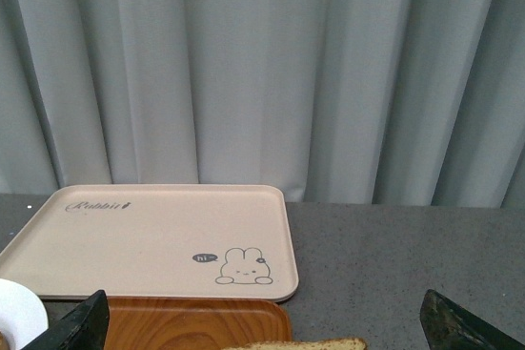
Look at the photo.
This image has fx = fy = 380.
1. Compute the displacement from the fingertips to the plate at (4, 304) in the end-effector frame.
left by 0.24 metres / down by 0.21 metres / forward by 0.22 metres
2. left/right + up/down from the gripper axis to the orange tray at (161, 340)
left by 0.07 metres / down by 0.23 metres
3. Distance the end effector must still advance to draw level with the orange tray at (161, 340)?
0.19 metres
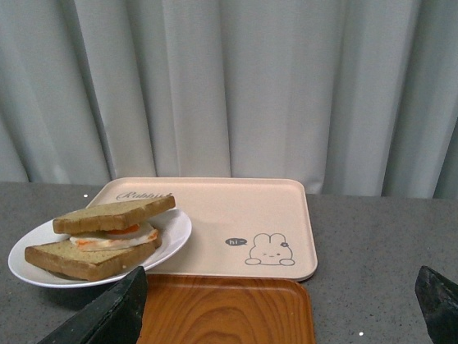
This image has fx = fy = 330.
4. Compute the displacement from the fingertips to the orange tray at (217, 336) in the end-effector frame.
left by 0.04 metres / down by 0.23 metres / forward by 0.15 metres
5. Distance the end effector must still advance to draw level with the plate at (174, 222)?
0.34 metres
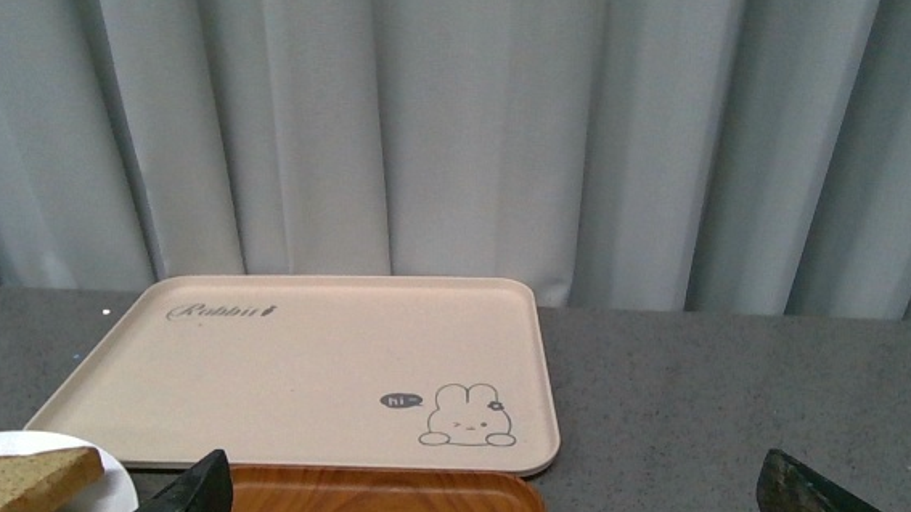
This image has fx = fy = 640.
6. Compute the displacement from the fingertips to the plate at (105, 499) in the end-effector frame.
left by 0.20 metres / down by 0.21 metres / forward by 0.20 metres
